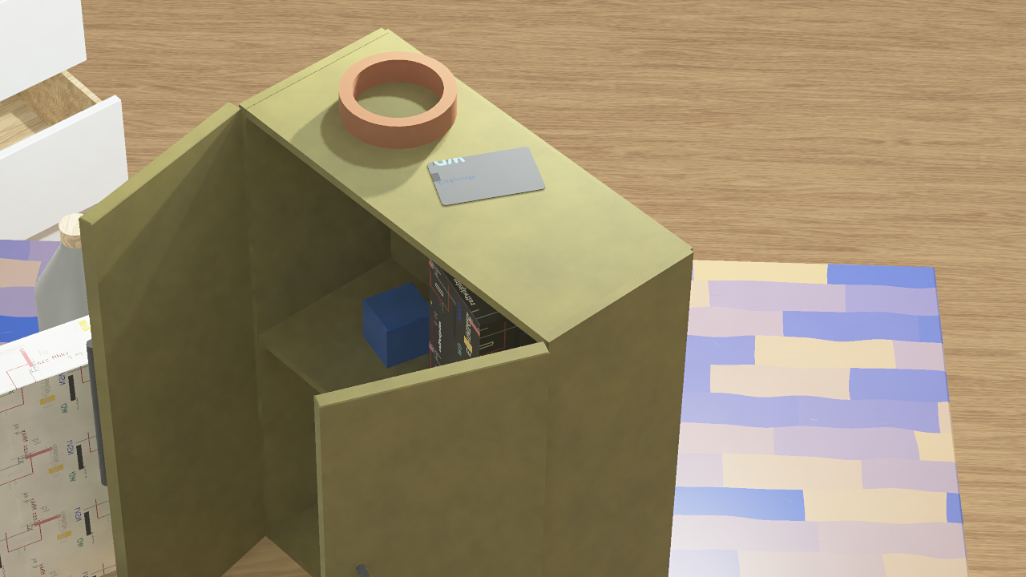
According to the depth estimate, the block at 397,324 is 263 centimeters from the camera.
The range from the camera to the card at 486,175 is 245 centimeters.
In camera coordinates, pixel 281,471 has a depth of 283 centimeters.
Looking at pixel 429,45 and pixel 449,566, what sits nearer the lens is pixel 449,566.
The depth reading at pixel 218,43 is 475 centimeters.
